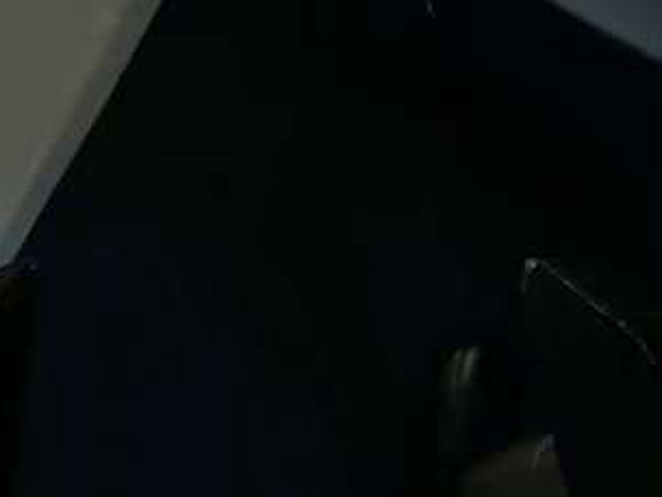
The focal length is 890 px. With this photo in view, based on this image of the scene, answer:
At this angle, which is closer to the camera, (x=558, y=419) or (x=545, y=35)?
(x=558, y=419)

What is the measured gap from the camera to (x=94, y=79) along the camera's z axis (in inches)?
24.25

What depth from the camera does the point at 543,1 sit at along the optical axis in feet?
2.049

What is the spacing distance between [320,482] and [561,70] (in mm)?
342

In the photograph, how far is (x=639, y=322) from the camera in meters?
0.091

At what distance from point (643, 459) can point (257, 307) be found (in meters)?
0.553

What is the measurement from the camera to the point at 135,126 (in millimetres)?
621

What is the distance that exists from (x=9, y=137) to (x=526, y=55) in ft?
1.237

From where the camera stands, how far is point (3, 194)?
2.040ft

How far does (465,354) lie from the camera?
639 mm

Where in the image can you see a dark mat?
(448, 103)

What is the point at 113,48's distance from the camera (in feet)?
2.014

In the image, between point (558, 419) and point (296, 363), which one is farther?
point (296, 363)

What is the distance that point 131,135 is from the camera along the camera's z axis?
2.037ft

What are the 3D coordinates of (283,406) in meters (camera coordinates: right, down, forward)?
(-0.036, 0.115, 0.639)

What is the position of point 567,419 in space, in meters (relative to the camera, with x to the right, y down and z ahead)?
(0.026, 0.019, 0.101)
